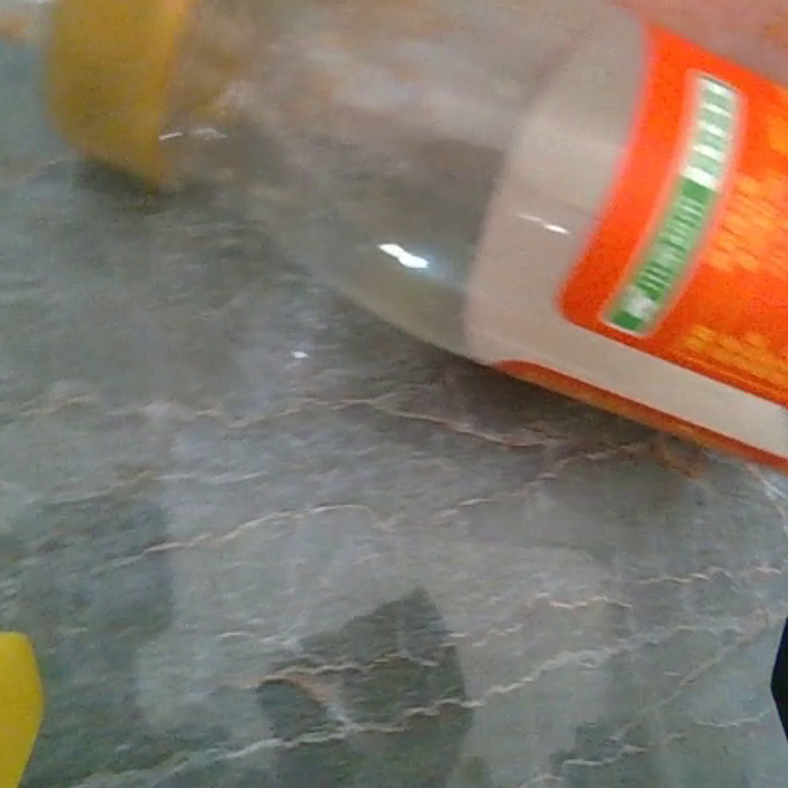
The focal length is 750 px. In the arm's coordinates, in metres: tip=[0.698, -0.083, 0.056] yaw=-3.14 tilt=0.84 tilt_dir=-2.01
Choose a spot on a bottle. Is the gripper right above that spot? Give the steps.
Bottle: pixel (748, 238)
Where the gripper would land: (322, 640)
Error right in the image ≈ 0.036 m
Error up in the image ≈ 0.051 m
Image right, in the arm's axes = (cos(yaw), sin(yaw)) = (cos(-3.14), sin(-3.14)) = (-1.000, -0.002)
Image up, in the arm's axes = (-sin(yaw), cos(yaw)) = (0.002, -1.000)
Move = error right × image right + error up × image up = 0.036 × (-1.000, -0.002) + 0.051 × (0.002, -1.000) = (-0.036, -0.051) m
New position = tip + move = (0.698, -0.083) + (-0.036, -0.051) = (0.662, -0.134) m
Length of the move = √((-0.036)² + (-0.051)²) = 0.062 m
Lined up (within 0.02 m)? 0.062 ≥ 0.02, so no
